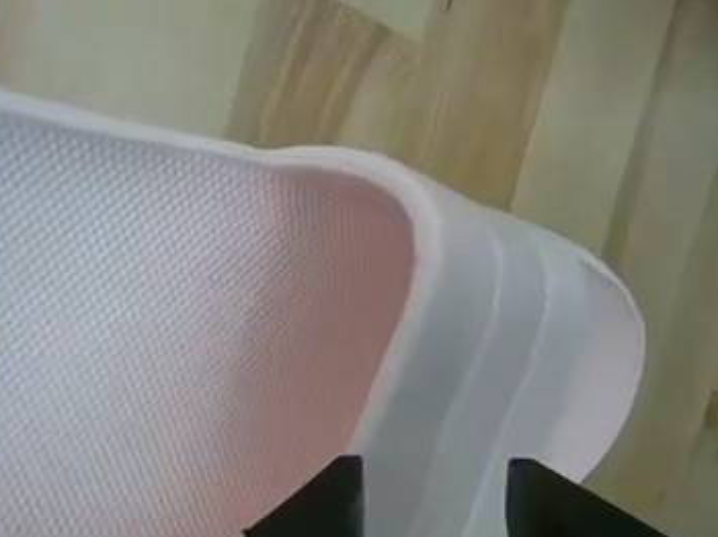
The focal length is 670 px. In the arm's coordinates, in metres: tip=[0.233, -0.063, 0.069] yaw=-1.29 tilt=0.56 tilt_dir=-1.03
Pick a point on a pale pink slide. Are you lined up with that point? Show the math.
Pale pink slide: pixel (76, 318)
Spot straight below the gripper: (388, 457)
Gap right in the picture ≈ -0.045 m
Gap up in the picture ≈ 0.024 m
Picture right, in the arm's axes = (cos(yaw), sin(yaw)) = (cos(-1.29), sin(-1.29)) = (0.277, -0.961)
Picture up, in the arm's axes = (-sin(yaw), cos(yaw)) = (0.961, 0.277)
Move = gap right · picture right + gap up · picture up = -0.045 · (0.277, -0.961) + 0.024 · (0.961, 0.277) = (0.011, 0.050) m
Goal = tip + move = (0.233, -0.063) + (0.011, 0.050) = (0.244, -0.013) m
Distance to move = √(0.011² + 0.050²) = 0.051 m
Lined up (within 0.02 m)? 0.051 ≥ 0.02, so no
